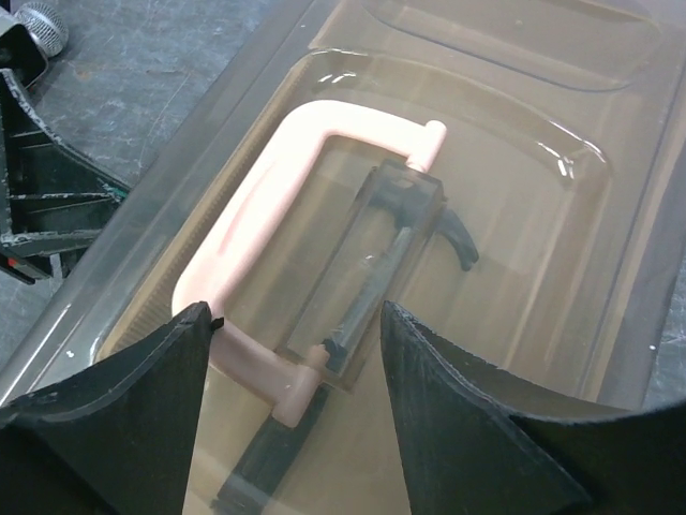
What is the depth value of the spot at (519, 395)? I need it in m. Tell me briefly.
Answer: Around 0.077 meters.
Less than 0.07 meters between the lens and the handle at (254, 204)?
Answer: no
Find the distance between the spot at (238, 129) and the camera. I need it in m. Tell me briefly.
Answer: That's 0.177 meters.
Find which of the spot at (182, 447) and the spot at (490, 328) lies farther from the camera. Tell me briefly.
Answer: Probably the spot at (490, 328).
